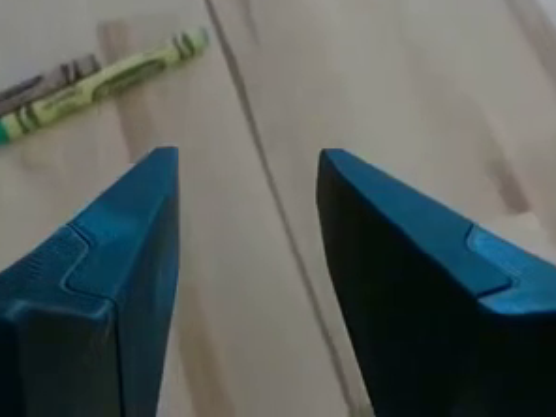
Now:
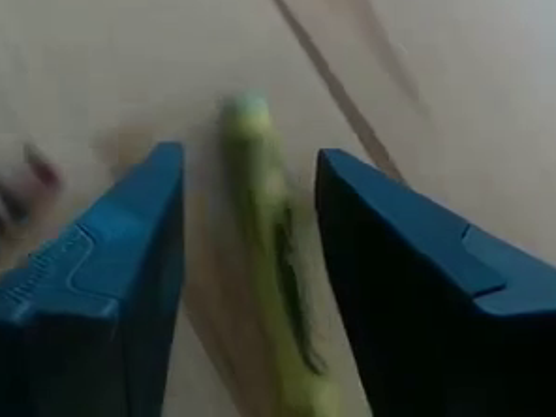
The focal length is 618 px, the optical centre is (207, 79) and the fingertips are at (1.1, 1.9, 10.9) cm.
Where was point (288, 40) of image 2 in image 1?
[204, 7]
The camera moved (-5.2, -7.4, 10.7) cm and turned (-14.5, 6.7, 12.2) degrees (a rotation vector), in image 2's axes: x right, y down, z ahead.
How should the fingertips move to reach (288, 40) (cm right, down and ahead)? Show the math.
In image 1: (204, 7)
Lens distortion: small
Corrected for the turn = (204, 7) rotated by (14.5, -6.7, -12.2) degrees = (95, -150)
Shift in x = 95 − 288 = -193 px
Pixels from centre = 95 − 207 = -112 px
Depth = (focal length × move right − pixels from centre × move ahead) / shift = (618 × (-5.2) − (-112) × 10.7) / (-193) = (-3213.6 − (-1198.4)) / (-193) = -2015.2 / (-193) = 10.4 cm
Right of the camera = (x − centre x) × depth / focal length = (288 − 207) × 10.4 / 618 = 1.4 cm
Down from the camera = (y − centre y) × depth / focal length = (40 − 79) × 10.4 / 618 = -0.7 cm
From the fingertips = (right, down, depth) − fingertips = (1.4, -0.7, 10.4) − (1.1, 1.9, 10.9) = (0.3, -2.6, -0.5) cm
Between the fingers? no
